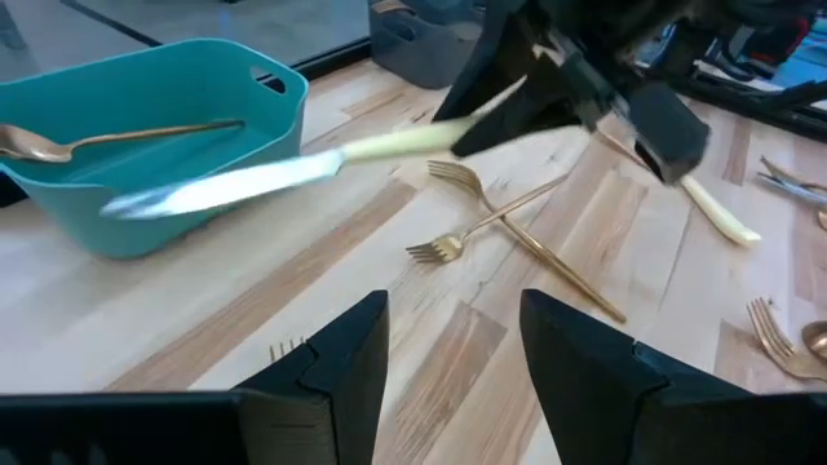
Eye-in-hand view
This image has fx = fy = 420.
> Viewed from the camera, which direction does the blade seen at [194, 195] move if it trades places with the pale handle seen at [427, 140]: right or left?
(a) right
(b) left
(a)
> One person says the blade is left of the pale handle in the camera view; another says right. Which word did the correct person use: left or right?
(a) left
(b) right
(a)
